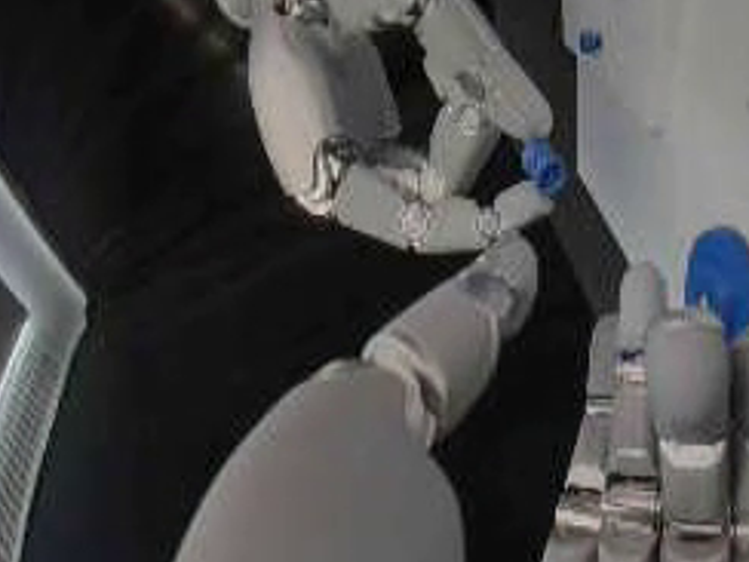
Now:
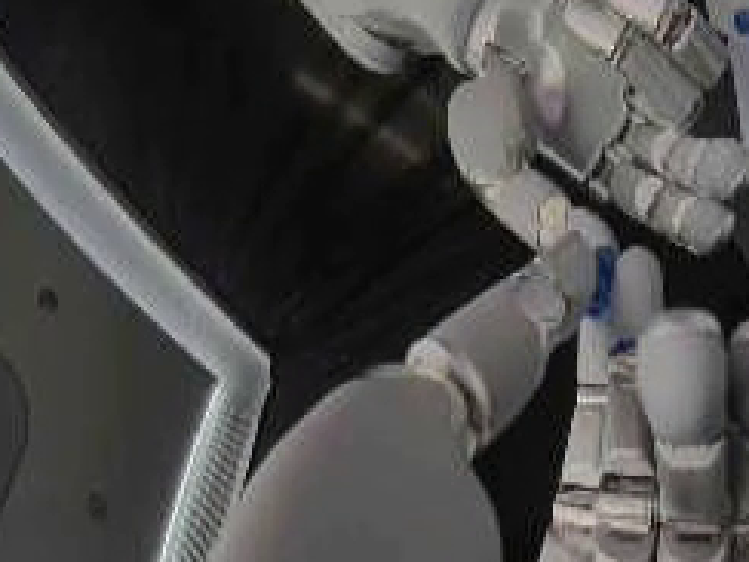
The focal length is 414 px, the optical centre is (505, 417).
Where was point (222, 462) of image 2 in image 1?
[28, 406]
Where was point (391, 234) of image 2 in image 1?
[230, 180]
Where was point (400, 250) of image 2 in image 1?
[237, 198]
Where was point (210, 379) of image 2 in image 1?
[21, 312]
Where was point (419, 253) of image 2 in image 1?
[255, 204]
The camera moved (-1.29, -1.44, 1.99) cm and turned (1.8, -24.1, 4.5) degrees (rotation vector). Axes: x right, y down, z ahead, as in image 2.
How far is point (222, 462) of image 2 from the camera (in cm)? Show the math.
Same point in image 1: (28, 406)
Lens distortion: too large to triangulate
Depth by eye ≈ 138.0 cm
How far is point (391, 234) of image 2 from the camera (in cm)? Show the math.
Same point in image 1: (230, 180)
Lens distortion: too large to triangulate
Depth by eye ≈ 156.6 cm
